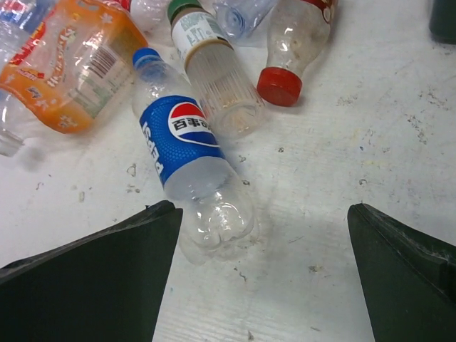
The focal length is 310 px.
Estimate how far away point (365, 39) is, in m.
0.31
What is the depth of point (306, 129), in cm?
28.9
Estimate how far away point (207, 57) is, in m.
0.28
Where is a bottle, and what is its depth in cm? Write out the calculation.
Location: (301, 17)
Opposite edges: (268, 43), (317, 55)
Size in the image = sqrt((317 - 268)^2 + (55 - 43)^2) = 50 px
Physical size ≈ 4.8 cm
Depth = focal length * physical size / size in the image = 310 * 4.8 / 50 = 29.8 cm
